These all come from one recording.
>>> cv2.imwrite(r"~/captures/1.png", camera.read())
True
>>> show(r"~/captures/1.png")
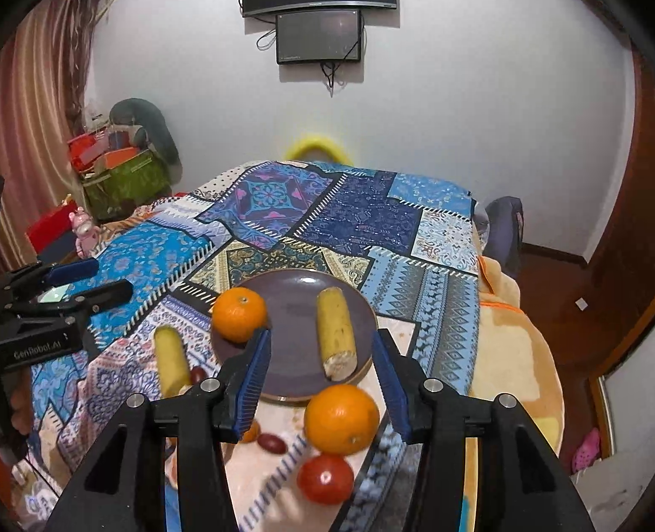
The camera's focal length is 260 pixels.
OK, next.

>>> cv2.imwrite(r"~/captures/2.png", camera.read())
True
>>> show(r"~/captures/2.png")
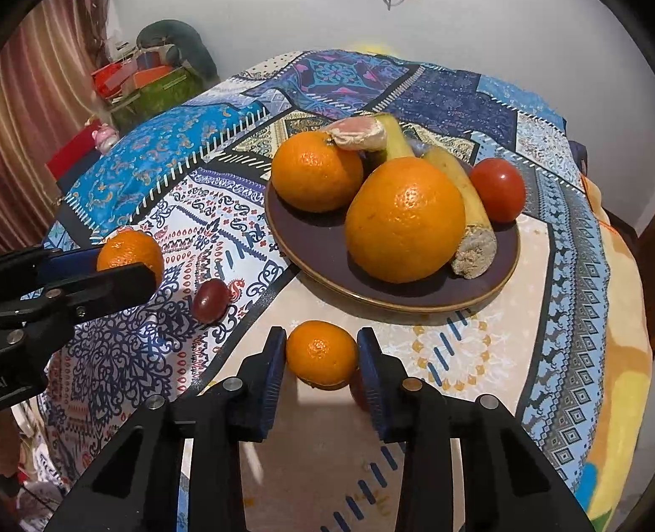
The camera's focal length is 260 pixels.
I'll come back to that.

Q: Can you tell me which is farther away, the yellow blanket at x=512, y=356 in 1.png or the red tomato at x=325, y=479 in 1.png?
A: The yellow blanket.
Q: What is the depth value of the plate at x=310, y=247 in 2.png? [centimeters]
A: 15.7cm.
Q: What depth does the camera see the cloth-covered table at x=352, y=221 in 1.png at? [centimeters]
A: 49.2cm.
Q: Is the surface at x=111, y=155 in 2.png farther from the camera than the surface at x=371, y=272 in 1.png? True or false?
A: False.
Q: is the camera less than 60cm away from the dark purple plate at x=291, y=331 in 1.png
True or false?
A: True.
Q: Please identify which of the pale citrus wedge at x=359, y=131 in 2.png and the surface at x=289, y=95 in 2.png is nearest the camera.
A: The pale citrus wedge at x=359, y=131 in 2.png.
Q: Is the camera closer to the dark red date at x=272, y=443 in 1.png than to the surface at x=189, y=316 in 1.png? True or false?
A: True.
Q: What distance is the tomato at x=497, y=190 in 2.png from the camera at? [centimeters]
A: 14.8cm.
